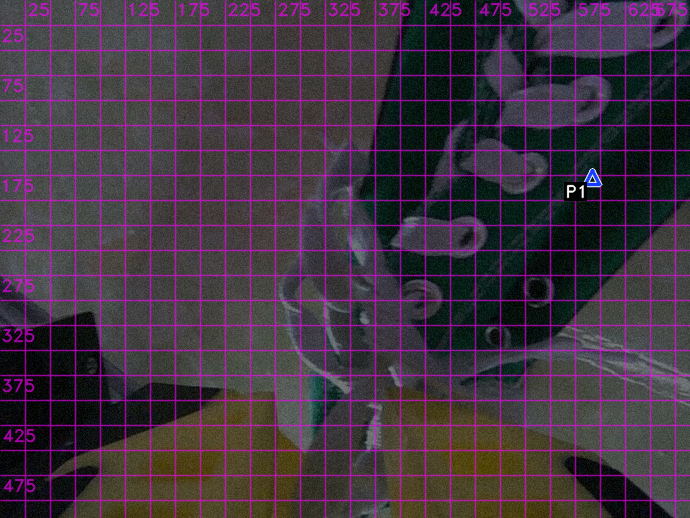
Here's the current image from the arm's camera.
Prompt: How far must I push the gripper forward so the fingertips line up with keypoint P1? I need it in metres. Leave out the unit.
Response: 0.025

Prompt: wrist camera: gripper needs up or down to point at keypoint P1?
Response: up

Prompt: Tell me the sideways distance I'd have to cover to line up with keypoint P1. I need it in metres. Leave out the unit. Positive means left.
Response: -0.055

